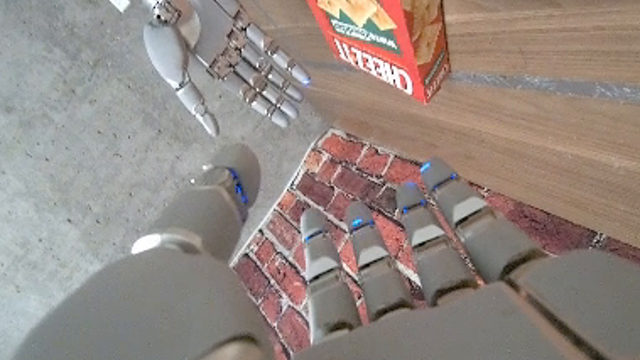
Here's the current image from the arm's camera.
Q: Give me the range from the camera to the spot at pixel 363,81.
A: 696mm
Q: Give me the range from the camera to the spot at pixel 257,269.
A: 1093mm
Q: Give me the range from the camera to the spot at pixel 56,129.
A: 847mm
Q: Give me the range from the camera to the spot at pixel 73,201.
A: 886mm
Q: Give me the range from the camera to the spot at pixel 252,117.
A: 1119mm
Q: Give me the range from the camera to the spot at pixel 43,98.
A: 830mm
